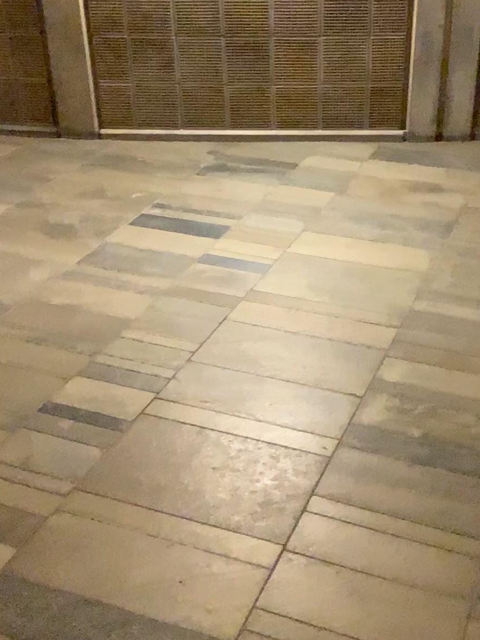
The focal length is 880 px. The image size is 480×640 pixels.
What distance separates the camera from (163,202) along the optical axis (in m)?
4.06

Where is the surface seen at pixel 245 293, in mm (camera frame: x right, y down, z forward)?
(22, -98, 3276)

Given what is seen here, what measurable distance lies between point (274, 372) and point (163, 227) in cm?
123

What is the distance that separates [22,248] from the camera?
3685 mm

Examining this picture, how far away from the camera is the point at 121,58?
465 cm

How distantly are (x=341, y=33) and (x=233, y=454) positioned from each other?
109 inches

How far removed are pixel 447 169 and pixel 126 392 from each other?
7.56 ft

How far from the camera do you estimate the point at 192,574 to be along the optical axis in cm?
210

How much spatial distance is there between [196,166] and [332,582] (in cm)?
280

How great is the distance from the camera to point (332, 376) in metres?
2.79

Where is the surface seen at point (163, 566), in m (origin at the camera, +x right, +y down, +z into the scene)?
(-0.18, 0.58, 2.12)

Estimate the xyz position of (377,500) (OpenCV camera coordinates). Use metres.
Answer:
(0.36, 0.47, 2.29)

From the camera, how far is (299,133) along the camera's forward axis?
4.72m

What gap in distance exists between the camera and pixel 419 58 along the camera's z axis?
4460 millimetres

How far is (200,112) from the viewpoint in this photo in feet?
15.7

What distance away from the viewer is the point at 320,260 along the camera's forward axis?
137 inches
